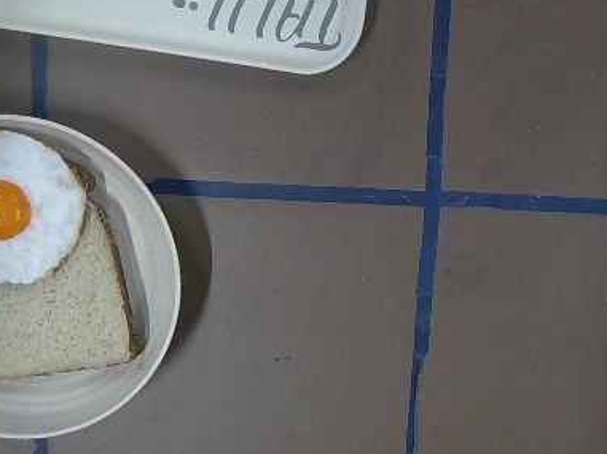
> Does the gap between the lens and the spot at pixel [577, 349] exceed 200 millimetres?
Yes.
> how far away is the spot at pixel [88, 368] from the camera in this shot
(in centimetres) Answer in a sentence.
The spot at pixel [88, 368] sits 48.8 centimetres from the camera.
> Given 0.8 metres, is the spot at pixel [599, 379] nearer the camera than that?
Yes.
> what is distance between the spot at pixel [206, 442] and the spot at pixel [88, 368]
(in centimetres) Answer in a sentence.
From the spot at pixel [206, 442] to the spot at pixel [88, 368] it is 9.0 centimetres.
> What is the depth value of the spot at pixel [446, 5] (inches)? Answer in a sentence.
The camera sees the spot at pixel [446, 5] at a depth of 17.5 inches.
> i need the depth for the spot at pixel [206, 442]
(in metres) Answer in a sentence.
The range from the camera to the spot at pixel [206, 442] is 0.496 metres.
